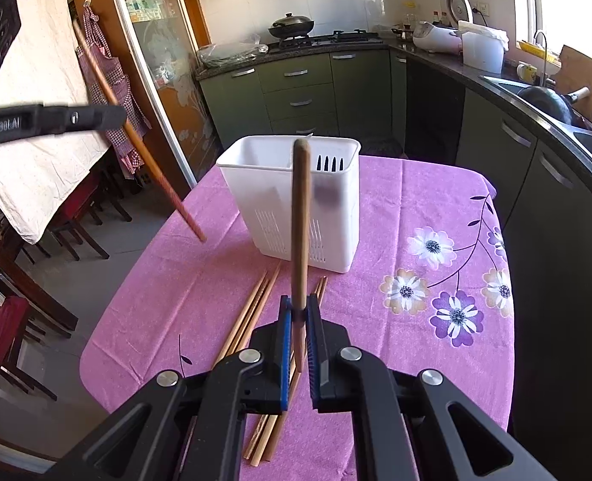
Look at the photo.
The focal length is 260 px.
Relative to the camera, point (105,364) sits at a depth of 0.287 m.
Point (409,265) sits 0.319 m from the camera.
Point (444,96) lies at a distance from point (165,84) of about 1.383 m.
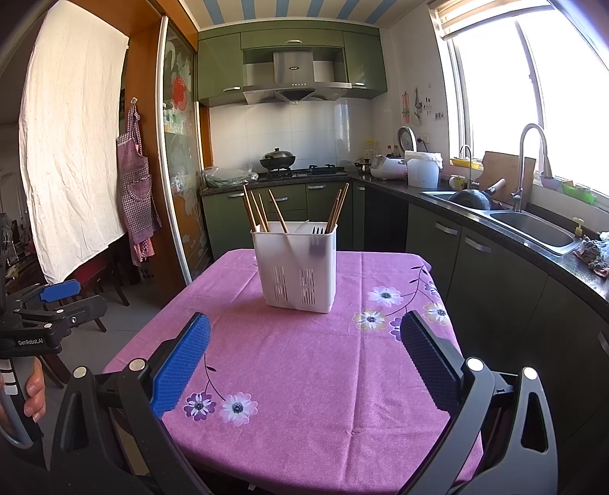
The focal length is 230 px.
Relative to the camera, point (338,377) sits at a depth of 0.292 m.
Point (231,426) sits 0.222 m from the camera.
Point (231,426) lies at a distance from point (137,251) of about 1.397 m.
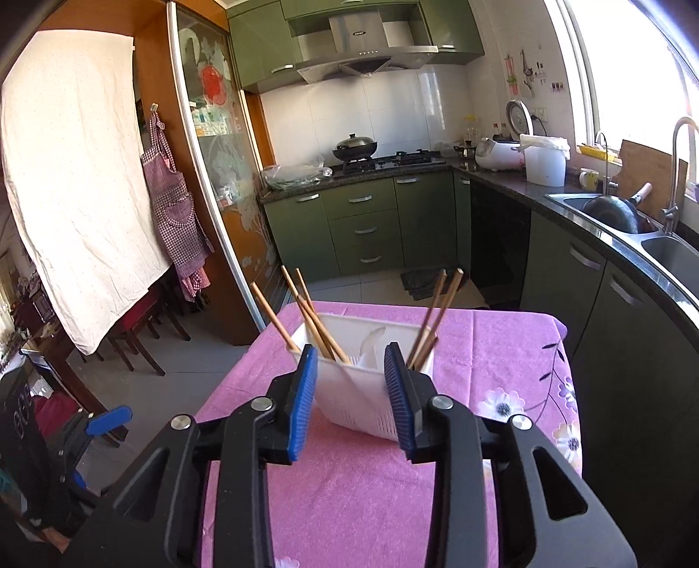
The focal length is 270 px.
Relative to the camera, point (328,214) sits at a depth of 1.731 m.
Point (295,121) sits 1.844 m from the camera.
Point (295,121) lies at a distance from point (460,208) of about 1.439 m.
